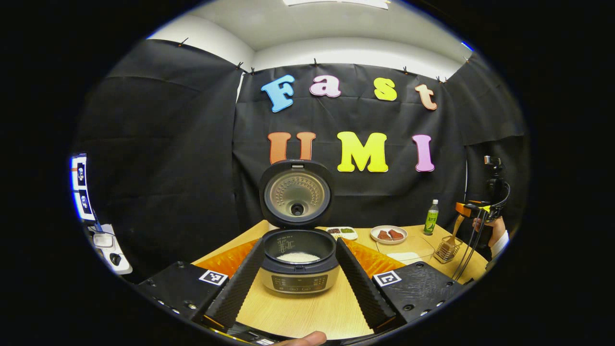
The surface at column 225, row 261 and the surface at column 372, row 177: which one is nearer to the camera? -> The surface at column 225, row 261 is in front.
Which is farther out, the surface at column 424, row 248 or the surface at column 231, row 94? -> The surface at column 231, row 94 is farther.
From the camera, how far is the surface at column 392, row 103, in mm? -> About 816 millimetres.
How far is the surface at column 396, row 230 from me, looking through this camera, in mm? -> 659 millimetres or so.
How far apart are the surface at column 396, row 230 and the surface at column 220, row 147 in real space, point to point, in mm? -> Straight line: 1163 millimetres.
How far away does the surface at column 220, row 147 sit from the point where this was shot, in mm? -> The surface at column 220, row 147 sits about 849 millimetres away.
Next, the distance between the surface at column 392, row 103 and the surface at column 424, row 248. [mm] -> roughly 994 millimetres
